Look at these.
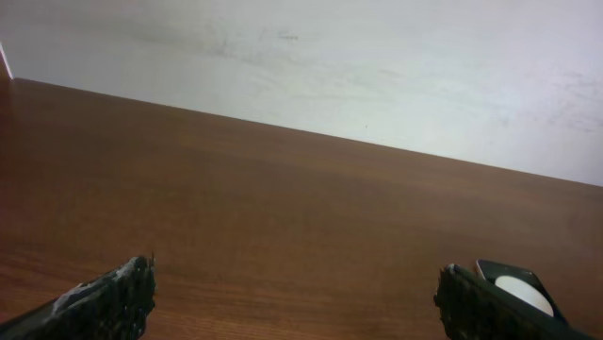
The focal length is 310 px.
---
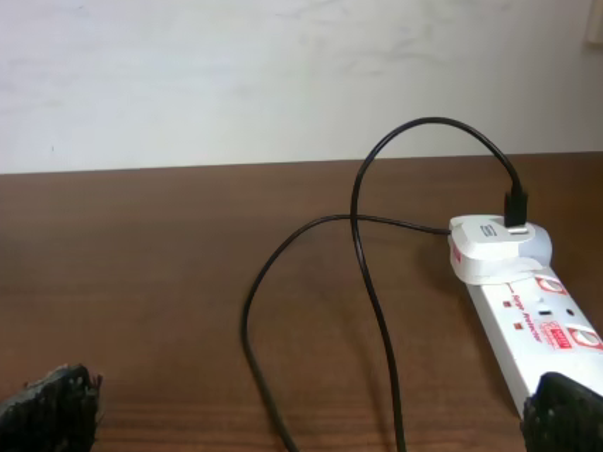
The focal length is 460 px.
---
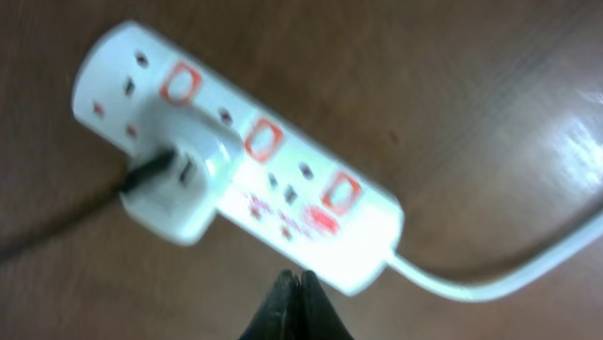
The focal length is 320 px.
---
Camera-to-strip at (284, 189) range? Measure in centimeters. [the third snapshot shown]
18.5
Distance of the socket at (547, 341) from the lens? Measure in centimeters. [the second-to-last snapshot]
28.7
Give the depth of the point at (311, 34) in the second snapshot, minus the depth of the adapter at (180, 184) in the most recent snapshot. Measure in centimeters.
39.0
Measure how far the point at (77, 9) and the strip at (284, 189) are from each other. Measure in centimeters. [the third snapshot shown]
17.0
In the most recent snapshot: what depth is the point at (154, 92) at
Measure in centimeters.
17.5
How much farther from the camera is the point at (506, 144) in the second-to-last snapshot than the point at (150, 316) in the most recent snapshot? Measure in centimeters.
34.8
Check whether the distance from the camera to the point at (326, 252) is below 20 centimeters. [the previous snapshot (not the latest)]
nope
